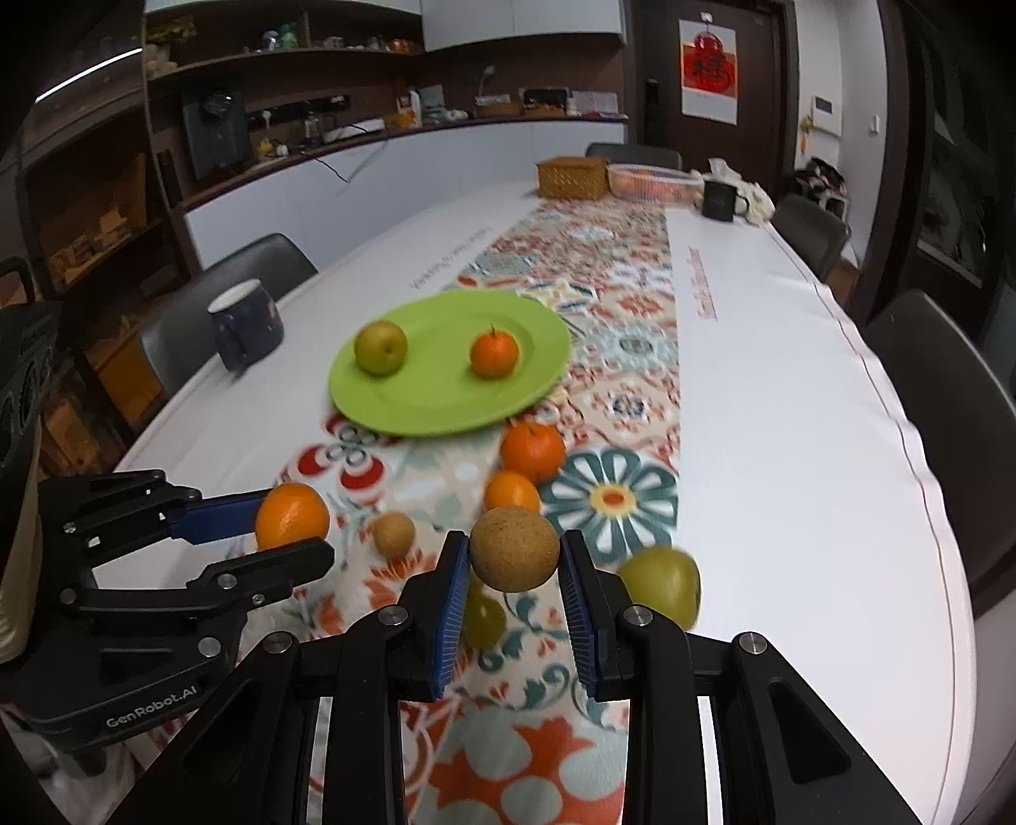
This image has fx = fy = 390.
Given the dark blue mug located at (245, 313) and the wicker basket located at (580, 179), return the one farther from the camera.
the wicker basket

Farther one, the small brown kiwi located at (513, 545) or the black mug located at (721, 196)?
the black mug

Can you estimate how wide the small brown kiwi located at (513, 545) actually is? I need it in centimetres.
2.5 cm

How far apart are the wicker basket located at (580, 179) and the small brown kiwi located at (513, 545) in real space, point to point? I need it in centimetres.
97.0 cm

